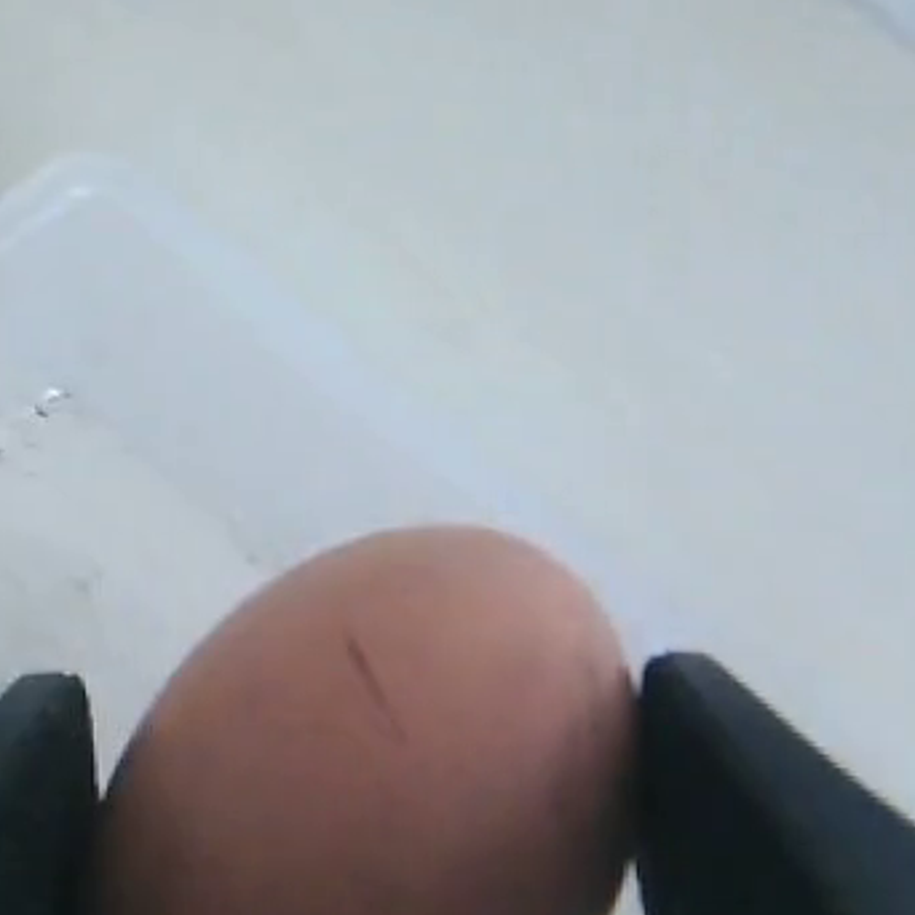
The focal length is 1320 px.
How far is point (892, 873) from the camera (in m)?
0.08
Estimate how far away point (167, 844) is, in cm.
9.5
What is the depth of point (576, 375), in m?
0.27
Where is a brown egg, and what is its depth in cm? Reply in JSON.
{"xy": [362, 860], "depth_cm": 8.7}
